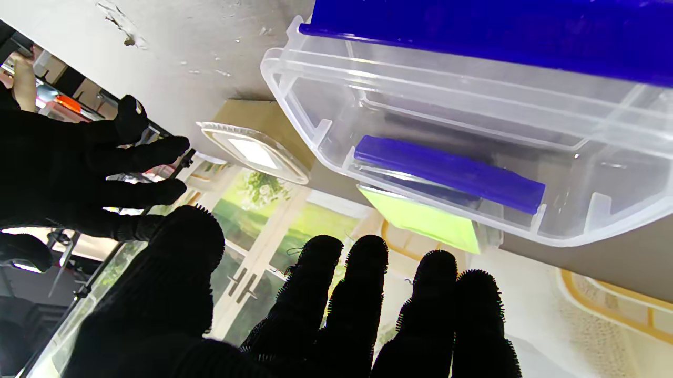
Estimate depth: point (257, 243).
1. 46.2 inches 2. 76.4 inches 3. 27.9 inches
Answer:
3. 27.9 inches
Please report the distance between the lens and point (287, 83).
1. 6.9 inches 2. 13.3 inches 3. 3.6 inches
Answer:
1. 6.9 inches
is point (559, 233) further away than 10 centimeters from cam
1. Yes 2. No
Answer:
1. Yes
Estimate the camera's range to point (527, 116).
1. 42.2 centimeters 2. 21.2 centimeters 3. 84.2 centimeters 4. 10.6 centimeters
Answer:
4. 10.6 centimeters
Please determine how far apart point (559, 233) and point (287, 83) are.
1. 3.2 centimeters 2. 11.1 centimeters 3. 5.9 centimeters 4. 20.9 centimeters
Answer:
4. 20.9 centimeters
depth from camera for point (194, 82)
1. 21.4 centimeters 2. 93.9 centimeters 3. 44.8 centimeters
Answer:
3. 44.8 centimeters
